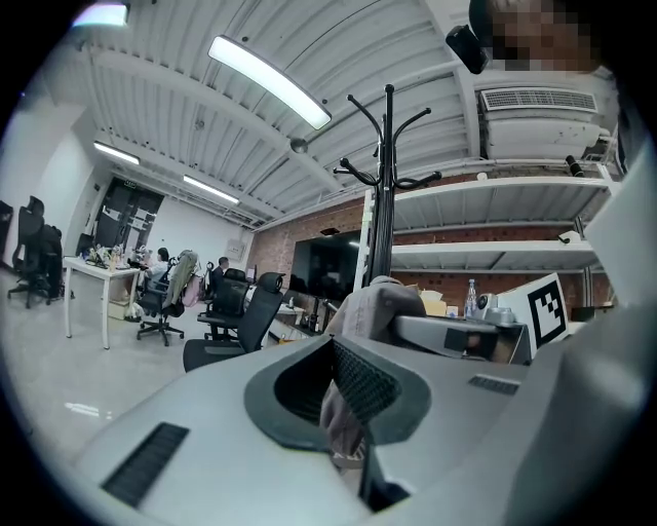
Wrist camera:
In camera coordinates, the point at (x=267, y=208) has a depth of 3.50 meters.
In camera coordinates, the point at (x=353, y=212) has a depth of 2.16 meters.
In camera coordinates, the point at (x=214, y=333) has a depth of 1.07 meters.
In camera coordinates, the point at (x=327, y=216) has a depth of 2.50 meters.
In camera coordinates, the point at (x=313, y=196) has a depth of 2.95 meters.
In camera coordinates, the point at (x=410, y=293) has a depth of 0.15 meters.
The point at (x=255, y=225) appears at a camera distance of 4.23 meters.
